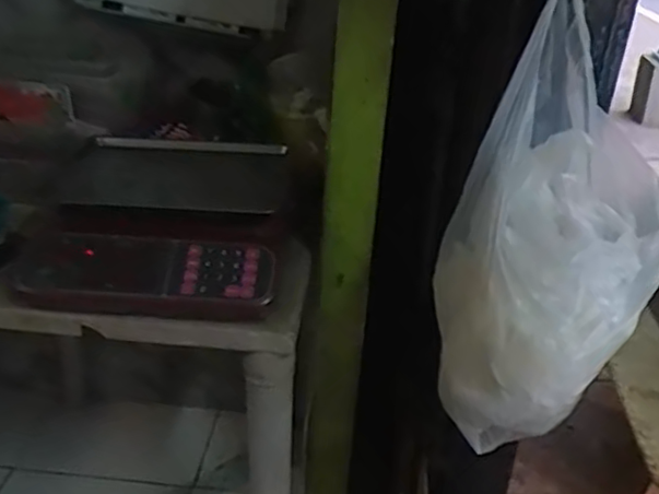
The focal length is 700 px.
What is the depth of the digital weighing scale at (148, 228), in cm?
95.7
